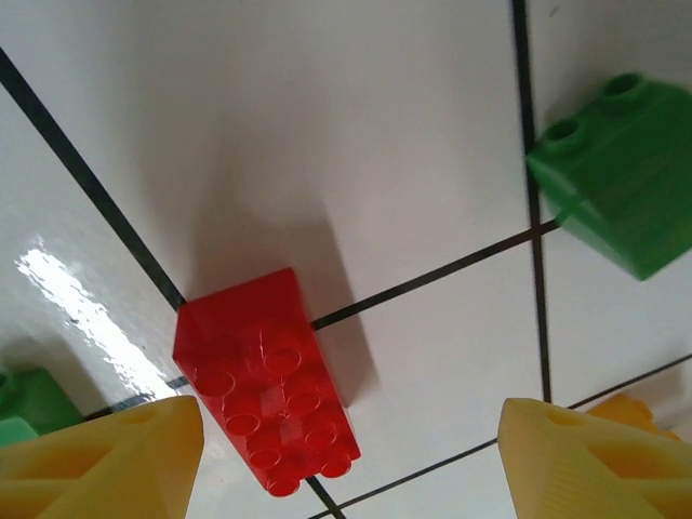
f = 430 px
What's the z-distance of the red lego at x=245, y=350 from the camera?
10.1cm
Does the red lego at x=245, y=350 measure wider than 6.5cm across?
nope
